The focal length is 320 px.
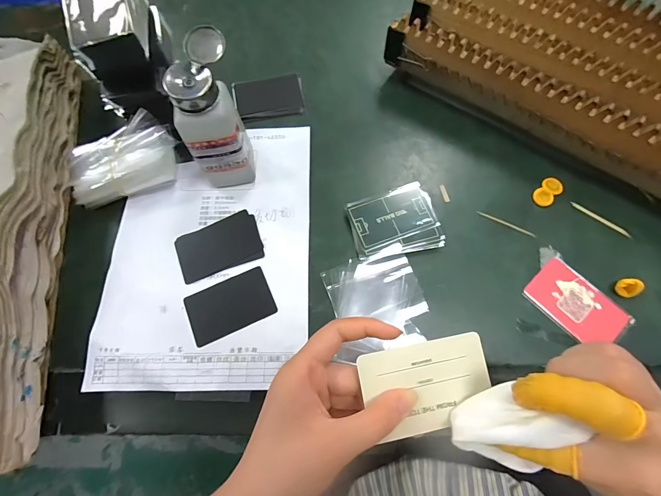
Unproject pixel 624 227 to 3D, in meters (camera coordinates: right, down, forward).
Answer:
(0.312, -0.021, 0.345)

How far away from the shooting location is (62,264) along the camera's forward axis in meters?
0.351

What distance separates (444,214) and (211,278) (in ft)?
0.852

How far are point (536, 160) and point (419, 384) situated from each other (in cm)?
30.8

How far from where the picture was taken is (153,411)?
1.007ft

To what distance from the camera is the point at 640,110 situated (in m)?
0.334

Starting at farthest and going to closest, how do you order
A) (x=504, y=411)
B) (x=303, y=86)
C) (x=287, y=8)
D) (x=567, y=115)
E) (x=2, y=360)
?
1. (x=287, y=8)
2. (x=303, y=86)
3. (x=567, y=115)
4. (x=2, y=360)
5. (x=504, y=411)

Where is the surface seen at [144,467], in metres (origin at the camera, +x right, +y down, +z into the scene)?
(-0.565, 0.664, 0.985)

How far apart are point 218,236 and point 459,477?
1.111 feet

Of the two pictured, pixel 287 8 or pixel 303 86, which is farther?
pixel 287 8

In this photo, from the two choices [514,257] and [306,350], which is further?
[514,257]

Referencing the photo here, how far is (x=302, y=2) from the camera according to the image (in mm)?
487

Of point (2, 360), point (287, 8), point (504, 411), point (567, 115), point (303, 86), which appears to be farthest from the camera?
point (287, 8)

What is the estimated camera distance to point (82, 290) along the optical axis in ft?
1.141

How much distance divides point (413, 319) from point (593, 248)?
20.9cm

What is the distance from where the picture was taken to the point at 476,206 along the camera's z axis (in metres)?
0.361

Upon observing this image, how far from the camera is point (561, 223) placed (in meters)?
0.352

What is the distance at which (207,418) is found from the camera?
0.979ft

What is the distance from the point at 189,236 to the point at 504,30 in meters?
0.414

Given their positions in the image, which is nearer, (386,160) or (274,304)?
(274,304)

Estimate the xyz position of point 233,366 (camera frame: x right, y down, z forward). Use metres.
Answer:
(-0.092, 0.112, 0.308)

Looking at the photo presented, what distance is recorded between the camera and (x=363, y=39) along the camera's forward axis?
17.92 inches

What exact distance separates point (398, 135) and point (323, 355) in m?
0.294
